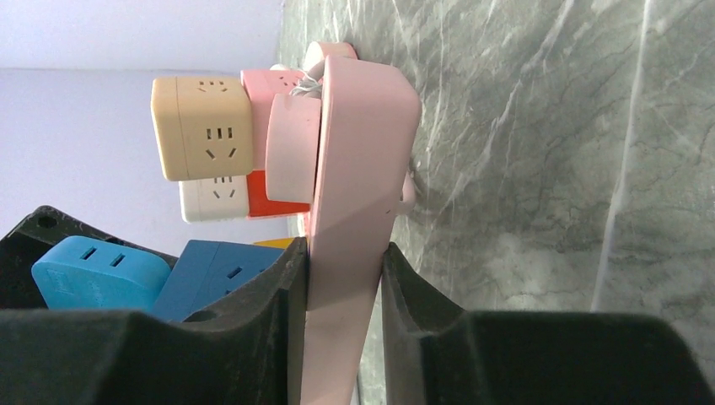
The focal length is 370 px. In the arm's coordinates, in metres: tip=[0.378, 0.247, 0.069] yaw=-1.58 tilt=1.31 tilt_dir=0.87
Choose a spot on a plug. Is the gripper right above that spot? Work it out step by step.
Plug: pixel (93, 273)
Spot straight below the gripper: (475, 232)
Error right in the picture ≈ -0.038 m
Error up in the picture ≈ -0.013 m
Picture right, in the arm's axes = (cos(yaw), sin(yaw)) = (cos(-1.58), sin(-1.58)) = (-0.009, -1.000)
Picture up, in the arm's axes = (-sin(yaw), cos(yaw)) = (1.000, -0.009)
Move = error right * picture right + error up * picture up = -0.038 * (-0.009, -1.000) + (-0.013) * (1.000, -0.009) = (-0.013, 0.038) m
Goal = tip + move = (0.378, 0.247) + (-0.013, 0.038) = (0.365, 0.285) m
Length of the move = sqrt((-0.013)^2 + 0.038^2) = 0.040 m
Lined up (within 0.02 m)? 0.040 >= 0.02, so no
